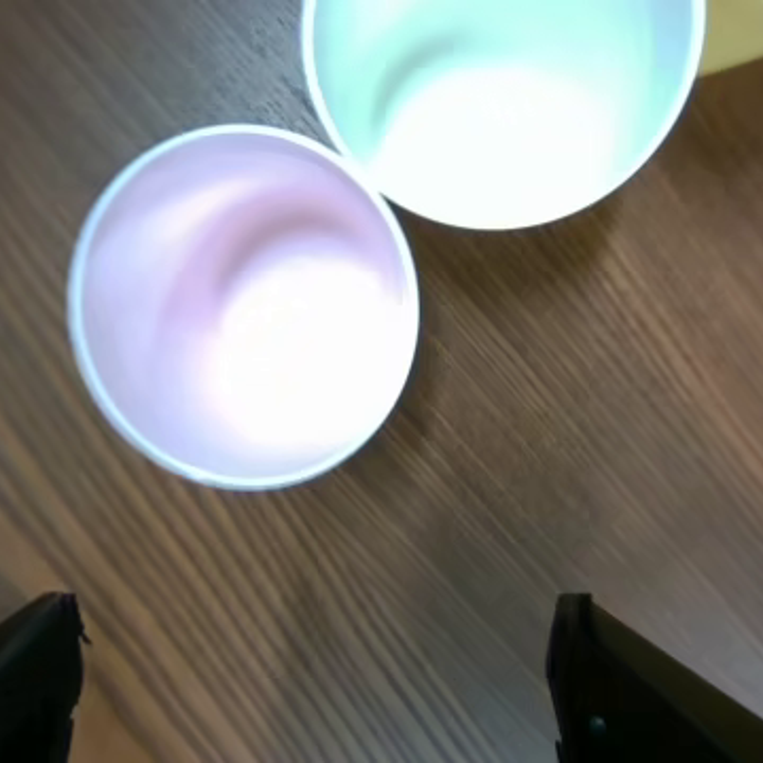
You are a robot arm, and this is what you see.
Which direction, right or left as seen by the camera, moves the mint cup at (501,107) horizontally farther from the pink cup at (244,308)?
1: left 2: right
2: right
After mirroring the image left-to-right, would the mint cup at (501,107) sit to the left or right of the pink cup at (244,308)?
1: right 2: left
2: left
